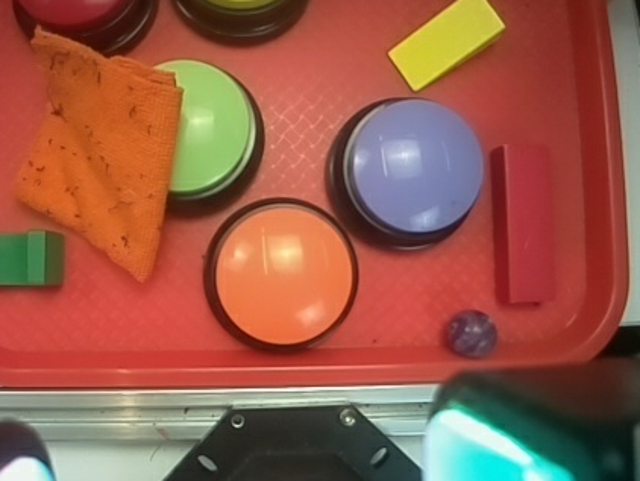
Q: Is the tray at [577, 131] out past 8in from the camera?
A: Yes
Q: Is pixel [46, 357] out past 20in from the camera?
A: No
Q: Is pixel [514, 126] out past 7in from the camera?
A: Yes
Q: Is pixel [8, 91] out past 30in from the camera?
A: No
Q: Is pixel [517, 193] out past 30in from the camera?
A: No
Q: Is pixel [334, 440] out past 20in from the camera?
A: No
